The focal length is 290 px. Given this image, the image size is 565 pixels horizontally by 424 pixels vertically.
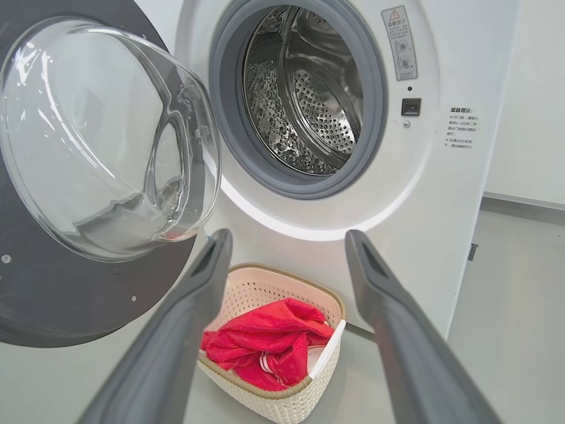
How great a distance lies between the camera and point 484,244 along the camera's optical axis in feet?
2.60

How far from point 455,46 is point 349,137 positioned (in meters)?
0.44

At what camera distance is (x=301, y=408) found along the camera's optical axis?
414 millimetres

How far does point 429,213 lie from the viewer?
39.0 centimetres

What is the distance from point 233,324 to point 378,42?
0.45 m

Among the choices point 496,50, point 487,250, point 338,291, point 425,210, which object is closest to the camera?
point 496,50

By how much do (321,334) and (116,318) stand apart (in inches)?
12.67

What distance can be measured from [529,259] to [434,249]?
51.7 cm

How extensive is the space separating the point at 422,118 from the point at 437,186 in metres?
0.09

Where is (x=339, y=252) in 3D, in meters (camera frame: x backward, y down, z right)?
(-0.504, 0.072, 0.097)

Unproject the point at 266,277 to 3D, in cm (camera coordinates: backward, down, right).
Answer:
(-59.5, 13.6, -3.5)

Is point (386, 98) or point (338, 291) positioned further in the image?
point (338, 291)

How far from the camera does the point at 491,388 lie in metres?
0.46

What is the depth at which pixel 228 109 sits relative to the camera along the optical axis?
0.54m

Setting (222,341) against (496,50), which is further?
(222,341)

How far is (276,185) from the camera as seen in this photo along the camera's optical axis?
0.53 m

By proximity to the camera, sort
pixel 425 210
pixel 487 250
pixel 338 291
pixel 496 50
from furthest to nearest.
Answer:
pixel 487 250, pixel 338 291, pixel 425 210, pixel 496 50

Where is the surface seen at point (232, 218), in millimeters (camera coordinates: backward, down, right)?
(-638, 14, -112)

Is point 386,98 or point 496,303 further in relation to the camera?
point 496,303

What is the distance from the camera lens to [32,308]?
253 millimetres

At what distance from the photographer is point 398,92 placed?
363mm

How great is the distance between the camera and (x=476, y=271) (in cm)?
71.0

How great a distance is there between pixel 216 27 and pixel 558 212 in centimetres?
105.8
